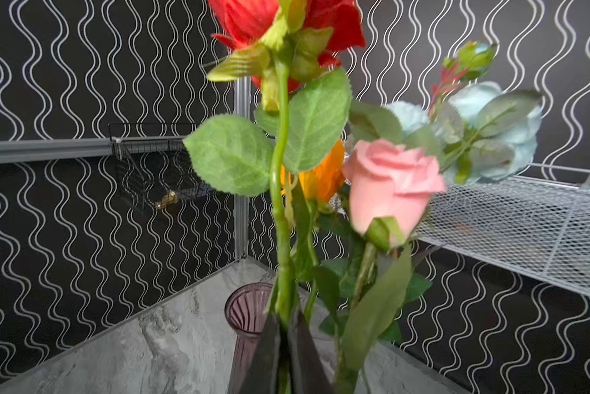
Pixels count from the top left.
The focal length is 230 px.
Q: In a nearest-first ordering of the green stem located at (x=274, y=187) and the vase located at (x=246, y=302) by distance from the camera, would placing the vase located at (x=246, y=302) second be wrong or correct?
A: Correct
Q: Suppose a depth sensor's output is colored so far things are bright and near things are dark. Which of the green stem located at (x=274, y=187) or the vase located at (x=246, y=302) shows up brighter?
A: The vase
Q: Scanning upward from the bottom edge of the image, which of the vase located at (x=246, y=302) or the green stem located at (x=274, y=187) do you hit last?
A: The green stem
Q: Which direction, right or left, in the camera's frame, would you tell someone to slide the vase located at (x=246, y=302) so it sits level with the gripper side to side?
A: Right
